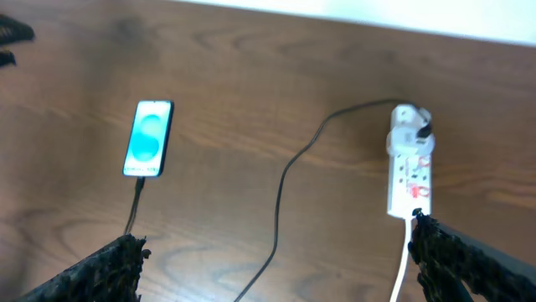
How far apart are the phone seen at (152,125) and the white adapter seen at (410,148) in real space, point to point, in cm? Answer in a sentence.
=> Measured in 3D, the distance from the phone seen at (152,125) to the white adapter seen at (410,148) is 47.6cm.
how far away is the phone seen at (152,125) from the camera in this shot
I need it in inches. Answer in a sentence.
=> Seen from the camera, the phone seen at (152,125) lies at a depth of 21.2in.
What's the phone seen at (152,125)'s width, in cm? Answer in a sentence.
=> The physical width of the phone seen at (152,125) comes out to 7.7cm.
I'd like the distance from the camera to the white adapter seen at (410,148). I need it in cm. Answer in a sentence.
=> The range from the camera to the white adapter seen at (410,148) is 44.7cm.
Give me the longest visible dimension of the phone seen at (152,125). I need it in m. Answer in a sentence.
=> The overall length of the phone seen at (152,125) works out to 0.155m.
